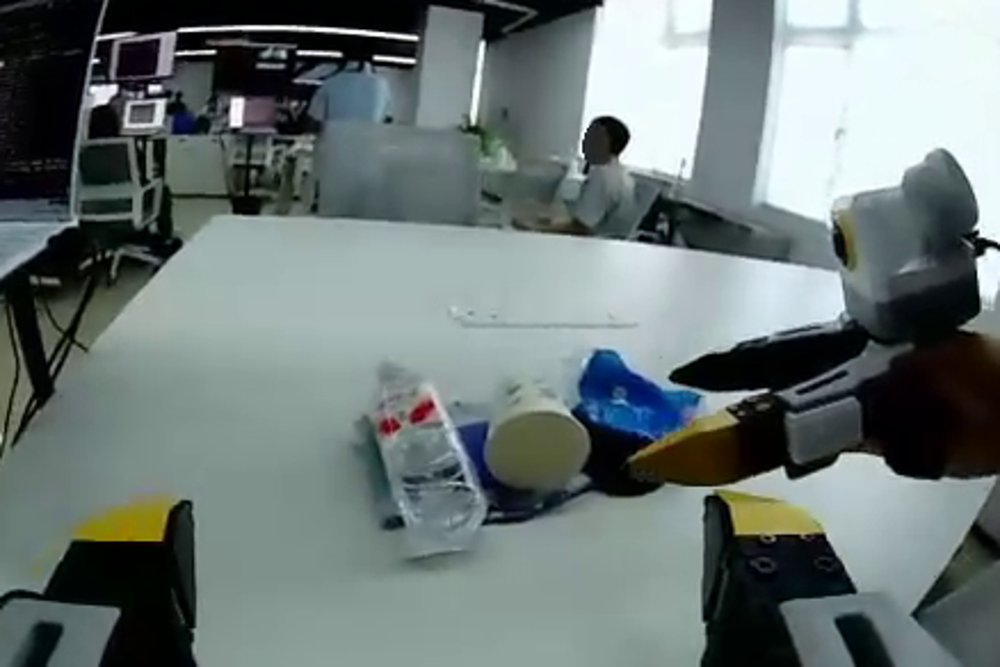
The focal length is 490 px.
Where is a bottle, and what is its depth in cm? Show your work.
Location: (425, 462)
Endpoints: (384, 469), (463, 445)
Apparent size = sqrt((463 - 384)^2 + (469 - 445)^2) = 83 px
Real size ≈ 5.5 cm
Depth = focal length * real size / apparent size = 490 * 5.5 / 83 = 32.5 cm
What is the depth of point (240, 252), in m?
0.830
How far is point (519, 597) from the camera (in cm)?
25.0
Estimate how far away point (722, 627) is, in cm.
6.2
